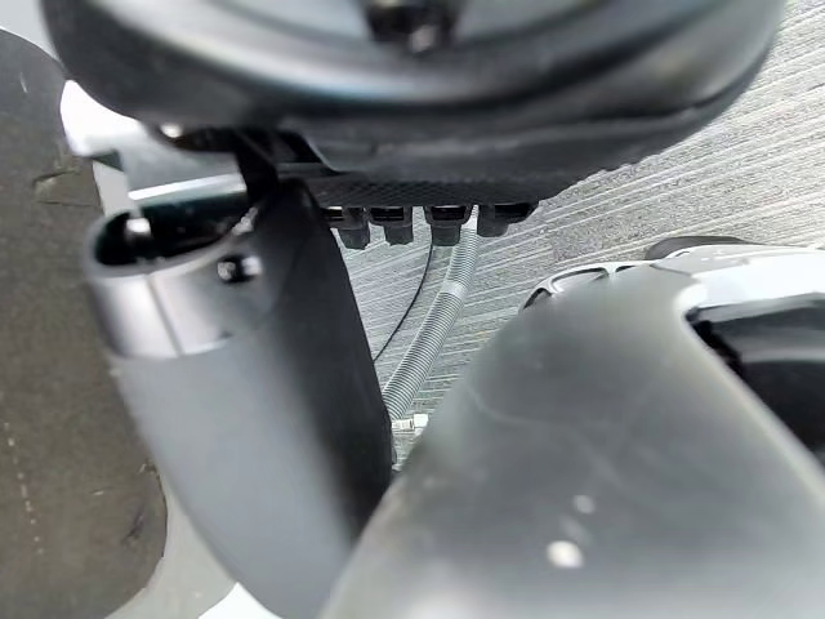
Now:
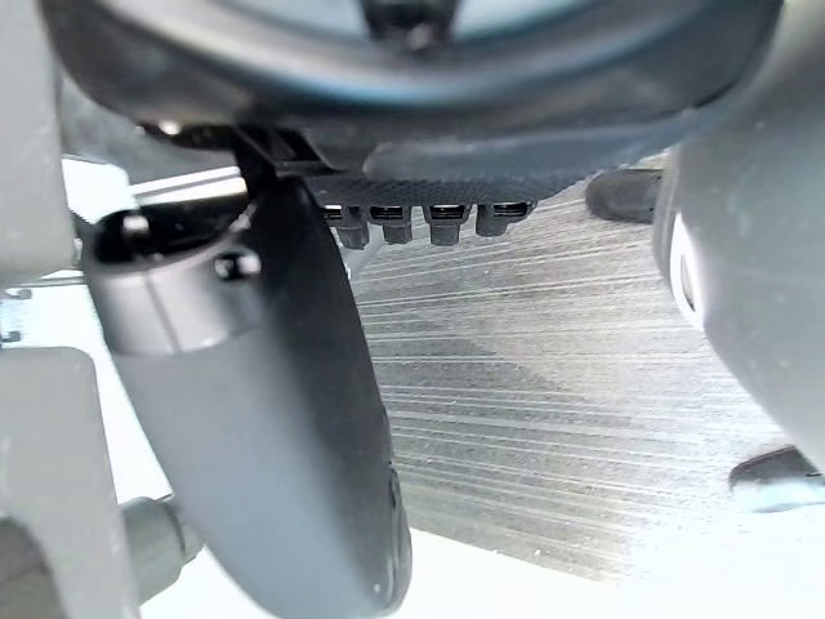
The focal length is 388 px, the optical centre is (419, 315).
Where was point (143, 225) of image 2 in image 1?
on the gripper
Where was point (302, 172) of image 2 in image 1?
on the gripper
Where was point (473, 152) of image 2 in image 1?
on the gripper
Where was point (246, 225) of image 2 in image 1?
on the gripper
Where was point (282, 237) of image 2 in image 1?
on the gripper
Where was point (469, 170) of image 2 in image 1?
on the gripper
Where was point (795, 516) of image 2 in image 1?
out of view
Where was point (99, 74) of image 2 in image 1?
on the gripper
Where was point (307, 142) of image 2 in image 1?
on the gripper
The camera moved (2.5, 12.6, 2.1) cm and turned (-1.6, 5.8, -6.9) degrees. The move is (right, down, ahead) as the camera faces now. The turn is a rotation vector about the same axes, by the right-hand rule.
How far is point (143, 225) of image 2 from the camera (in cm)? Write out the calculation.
Match in image 1: it moves with the camera, so can't triangulate
Estimated depth ≈ 5.2 cm
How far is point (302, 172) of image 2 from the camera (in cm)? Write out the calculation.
Match in image 1: it moves with the camera, so can't triangulate
Estimated depth ≈ 6.5 cm
